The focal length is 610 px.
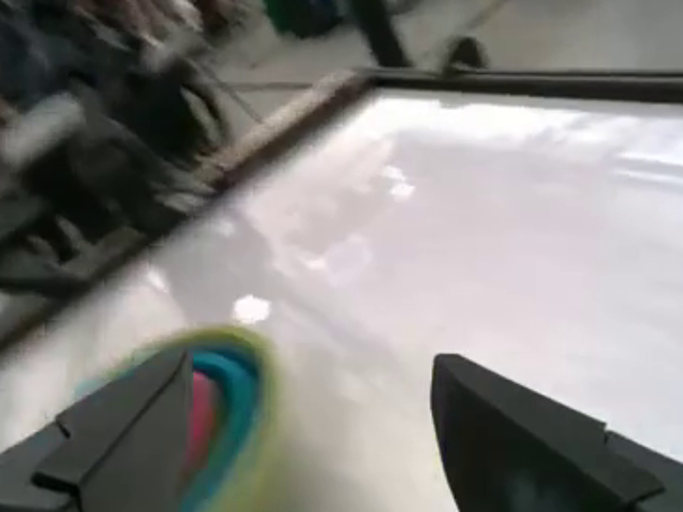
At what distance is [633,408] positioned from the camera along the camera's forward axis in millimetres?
317

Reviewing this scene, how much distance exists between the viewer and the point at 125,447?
0.07 metres

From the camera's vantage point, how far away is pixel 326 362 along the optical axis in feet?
1.44

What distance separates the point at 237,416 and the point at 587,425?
252mm

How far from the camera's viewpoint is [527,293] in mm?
415

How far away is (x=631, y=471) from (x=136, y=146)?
2.469ft

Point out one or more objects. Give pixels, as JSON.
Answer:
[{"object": "bowls", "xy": [213, 421]}]

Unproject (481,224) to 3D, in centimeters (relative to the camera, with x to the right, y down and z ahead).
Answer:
(10.8, -2.5, 49.9)

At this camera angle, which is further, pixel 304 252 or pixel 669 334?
pixel 304 252

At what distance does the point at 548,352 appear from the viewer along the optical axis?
368 mm

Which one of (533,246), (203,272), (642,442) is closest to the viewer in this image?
(642,442)

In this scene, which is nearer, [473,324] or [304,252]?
[473,324]

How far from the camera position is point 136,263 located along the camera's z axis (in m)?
0.78

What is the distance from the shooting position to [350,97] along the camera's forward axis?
86.3cm

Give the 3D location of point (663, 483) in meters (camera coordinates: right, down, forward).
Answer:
(0.032, 0.023, 0.066)

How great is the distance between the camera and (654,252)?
39.6cm

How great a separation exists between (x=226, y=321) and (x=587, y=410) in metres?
0.32

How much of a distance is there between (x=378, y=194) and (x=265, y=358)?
31.9cm
